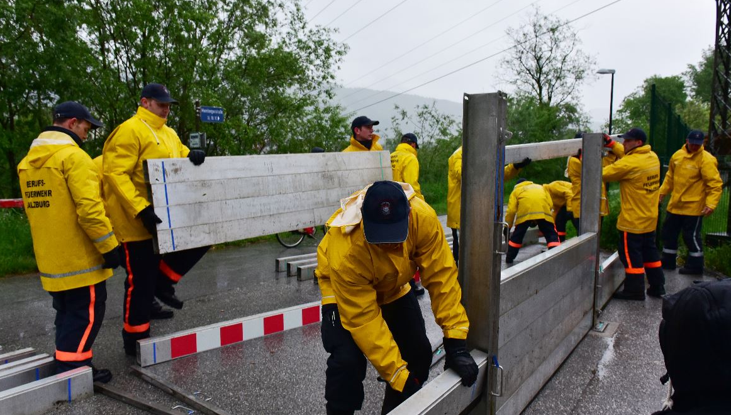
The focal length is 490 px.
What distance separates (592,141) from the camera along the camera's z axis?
4.85m

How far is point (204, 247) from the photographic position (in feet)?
15.6

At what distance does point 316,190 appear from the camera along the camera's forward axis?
5.06 meters

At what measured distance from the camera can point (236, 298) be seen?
5912mm

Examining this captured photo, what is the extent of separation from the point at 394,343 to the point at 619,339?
313 cm

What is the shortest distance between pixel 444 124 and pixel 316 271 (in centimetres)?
2055

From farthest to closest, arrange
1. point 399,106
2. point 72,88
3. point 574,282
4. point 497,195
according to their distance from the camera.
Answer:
1. point 399,106
2. point 72,88
3. point 574,282
4. point 497,195

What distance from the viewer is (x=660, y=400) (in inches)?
136

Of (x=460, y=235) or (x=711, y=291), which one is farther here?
(x=460, y=235)

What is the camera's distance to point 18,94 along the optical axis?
10811mm

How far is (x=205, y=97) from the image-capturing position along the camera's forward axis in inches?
436

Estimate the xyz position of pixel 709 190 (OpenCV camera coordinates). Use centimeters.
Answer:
(480, -24, 681)

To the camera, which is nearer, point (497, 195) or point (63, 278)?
point (497, 195)

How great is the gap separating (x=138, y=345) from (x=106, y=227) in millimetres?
982

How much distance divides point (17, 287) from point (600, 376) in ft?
23.0

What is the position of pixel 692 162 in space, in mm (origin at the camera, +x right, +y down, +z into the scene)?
(4610, -633, 6882)

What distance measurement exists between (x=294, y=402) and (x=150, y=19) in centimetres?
993

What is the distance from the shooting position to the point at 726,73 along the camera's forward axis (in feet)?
39.4

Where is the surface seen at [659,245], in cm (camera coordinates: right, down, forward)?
(476, 62, 792)

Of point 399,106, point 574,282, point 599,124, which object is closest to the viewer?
point 574,282

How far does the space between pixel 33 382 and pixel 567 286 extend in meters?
3.92

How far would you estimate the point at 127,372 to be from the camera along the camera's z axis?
3.87 metres

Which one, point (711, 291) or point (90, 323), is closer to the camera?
point (711, 291)
